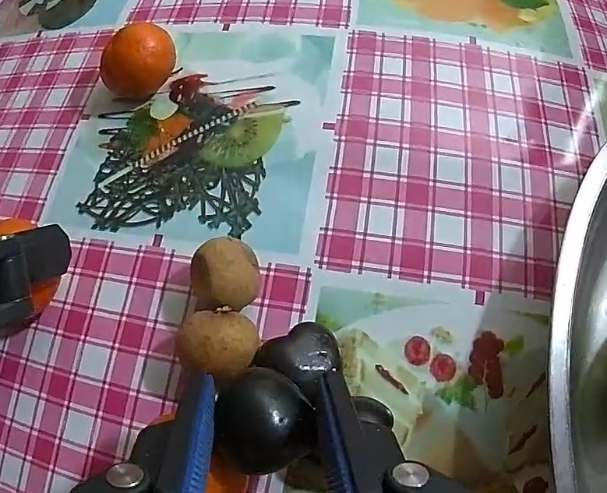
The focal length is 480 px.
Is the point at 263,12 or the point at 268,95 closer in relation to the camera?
the point at 268,95

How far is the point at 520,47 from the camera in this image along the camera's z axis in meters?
0.209

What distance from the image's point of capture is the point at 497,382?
0.153 meters

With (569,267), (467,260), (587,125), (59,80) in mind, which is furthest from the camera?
(59,80)

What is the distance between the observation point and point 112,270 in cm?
17.9

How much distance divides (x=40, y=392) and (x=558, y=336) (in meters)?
0.184

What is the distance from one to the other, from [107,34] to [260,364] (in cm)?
20.4

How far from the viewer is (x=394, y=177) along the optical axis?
186 mm

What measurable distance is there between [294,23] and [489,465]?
8.38 inches

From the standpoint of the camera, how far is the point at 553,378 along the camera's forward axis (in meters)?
0.121

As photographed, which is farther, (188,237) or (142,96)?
(142,96)

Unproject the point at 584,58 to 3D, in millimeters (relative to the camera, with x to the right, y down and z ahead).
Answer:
(149, -99, 205)

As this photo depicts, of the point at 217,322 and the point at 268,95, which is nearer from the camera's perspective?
the point at 217,322

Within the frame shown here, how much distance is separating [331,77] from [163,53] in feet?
0.250

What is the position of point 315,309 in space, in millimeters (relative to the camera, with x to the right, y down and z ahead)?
(4, 22, 168)

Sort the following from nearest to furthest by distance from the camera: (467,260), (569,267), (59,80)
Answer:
(569,267), (467,260), (59,80)

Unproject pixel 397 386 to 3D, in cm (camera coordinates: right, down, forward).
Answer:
(3.3, 4.7, 15.6)

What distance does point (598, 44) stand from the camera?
0.209 metres

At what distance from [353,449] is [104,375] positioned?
0.113 meters

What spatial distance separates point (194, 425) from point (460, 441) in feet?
0.319

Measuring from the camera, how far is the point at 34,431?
15.4cm

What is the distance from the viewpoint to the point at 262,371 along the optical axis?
4.96 inches

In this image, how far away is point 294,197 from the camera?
0.608ft
